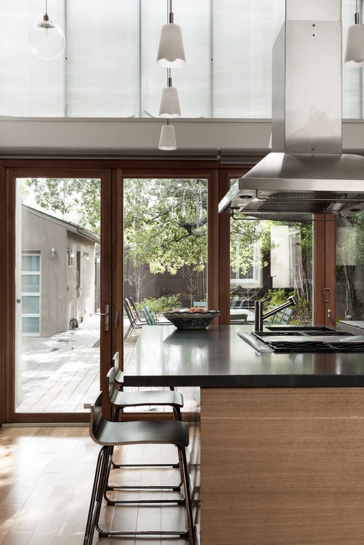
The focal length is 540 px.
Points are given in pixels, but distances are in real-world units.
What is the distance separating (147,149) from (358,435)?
3.23 metres

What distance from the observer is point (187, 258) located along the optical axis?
4849mm

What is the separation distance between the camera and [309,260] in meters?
4.88

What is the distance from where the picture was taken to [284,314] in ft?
16.1

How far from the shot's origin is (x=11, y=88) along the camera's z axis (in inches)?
186

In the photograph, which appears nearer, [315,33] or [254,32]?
[315,33]

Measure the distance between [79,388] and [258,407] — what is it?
3.02 metres

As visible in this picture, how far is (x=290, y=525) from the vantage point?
2.09m

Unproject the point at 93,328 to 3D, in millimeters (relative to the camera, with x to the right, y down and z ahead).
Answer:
(-788, 497, 4821)

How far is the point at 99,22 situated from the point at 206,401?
154 inches

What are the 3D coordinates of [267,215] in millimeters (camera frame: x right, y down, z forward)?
(560, -373, 3587)

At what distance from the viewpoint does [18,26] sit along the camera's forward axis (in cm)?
472

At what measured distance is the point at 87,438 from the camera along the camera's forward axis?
172 inches

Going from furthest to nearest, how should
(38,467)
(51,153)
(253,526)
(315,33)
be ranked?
(51,153) → (38,467) → (315,33) → (253,526)

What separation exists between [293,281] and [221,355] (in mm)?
2538

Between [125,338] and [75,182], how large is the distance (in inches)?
57.0

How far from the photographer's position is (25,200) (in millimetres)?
4787

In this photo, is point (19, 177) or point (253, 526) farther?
point (19, 177)

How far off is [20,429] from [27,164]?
2275mm

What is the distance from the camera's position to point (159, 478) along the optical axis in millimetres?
3490

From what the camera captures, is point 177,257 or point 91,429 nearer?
point 91,429

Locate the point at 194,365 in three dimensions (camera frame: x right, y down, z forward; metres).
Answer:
(0.05, 0.38, 2.23)

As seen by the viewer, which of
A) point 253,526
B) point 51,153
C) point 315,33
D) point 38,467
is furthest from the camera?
point 51,153
